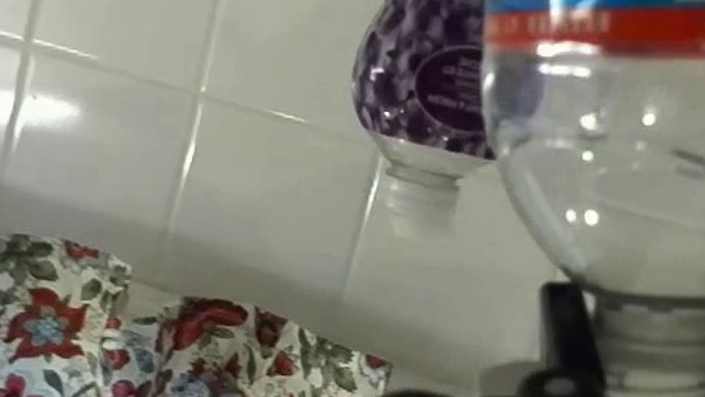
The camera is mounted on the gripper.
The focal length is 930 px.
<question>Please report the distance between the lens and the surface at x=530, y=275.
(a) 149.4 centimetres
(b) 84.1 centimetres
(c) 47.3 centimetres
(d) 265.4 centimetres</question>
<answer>(c) 47.3 centimetres</answer>
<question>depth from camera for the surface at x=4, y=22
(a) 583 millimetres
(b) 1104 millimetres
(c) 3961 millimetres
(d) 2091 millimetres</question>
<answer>(a) 583 millimetres</answer>
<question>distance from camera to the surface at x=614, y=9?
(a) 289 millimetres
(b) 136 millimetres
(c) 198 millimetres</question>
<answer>(b) 136 millimetres</answer>
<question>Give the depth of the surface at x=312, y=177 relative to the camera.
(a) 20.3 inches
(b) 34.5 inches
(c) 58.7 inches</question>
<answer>(a) 20.3 inches</answer>
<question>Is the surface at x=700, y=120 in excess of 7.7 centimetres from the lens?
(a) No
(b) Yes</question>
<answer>(b) Yes</answer>
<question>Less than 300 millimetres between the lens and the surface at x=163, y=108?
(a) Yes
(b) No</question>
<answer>(b) No</answer>
